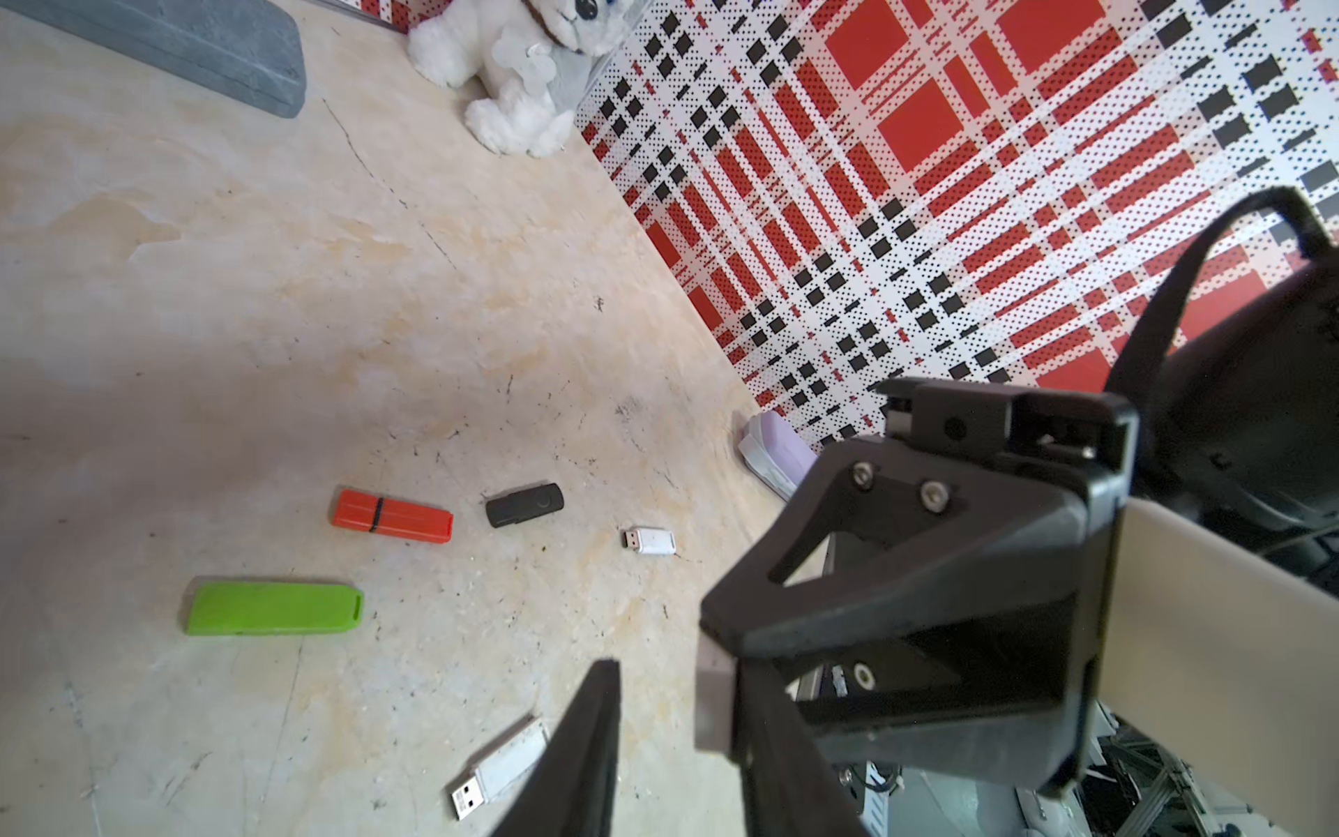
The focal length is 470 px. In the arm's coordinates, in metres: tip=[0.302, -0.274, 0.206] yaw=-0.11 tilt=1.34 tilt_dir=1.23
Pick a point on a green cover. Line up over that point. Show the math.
Green cover: pixel (262, 608)
Going straight down, the gripper lands at: (677, 679)
Gap right in the image ≈ -0.063 m
Gap up in the image ≈ 0.053 m
Image right, in the arm's axes = (cos(yaw), sin(yaw)) = (cos(-0.11), sin(-0.11)) = (0.994, -0.110)
Image up, in the arm's axes = (-sin(yaw), cos(yaw)) = (0.110, 0.994)
Move = gap right · image right + gap up · image up = -0.063 · (0.994, -0.110) + 0.053 · (0.110, 0.994) = (-0.057, 0.060) m
Target = tip + move = (0.302, -0.274) + (-0.057, 0.060) = (0.245, -0.214) m
Distance to move = √((-0.057)² + 0.060²) = 0.083 m
Already lined up (within 0.02 m)? 0.083 ≥ 0.02, so no
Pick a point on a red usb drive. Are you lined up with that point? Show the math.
Red usb drive: pixel (365, 513)
Going straight down, the gripper lands at: (677, 679)
Gap right in the image ≈ -0.045 m
Gap up in the image ≈ 0.105 m
Image right, in the arm's axes = (cos(yaw), sin(yaw)) = (cos(-0.11), sin(-0.11)) = (0.994, -0.110)
Image up, in the arm's axes = (-sin(yaw), cos(yaw)) = (0.110, 0.994)
Move = gap right · image right + gap up · image up = -0.045 · (0.994, -0.110) + 0.105 · (0.110, 0.994) = (-0.033, 0.109) m
Target = tip + move = (0.302, -0.274) + (-0.033, 0.109) = (0.269, -0.165) m
Distance to move = √((-0.033)² + 0.109²) = 0.114 m
Lined up (within 0.02 m)? 0.114 ≥ 0.02, so no
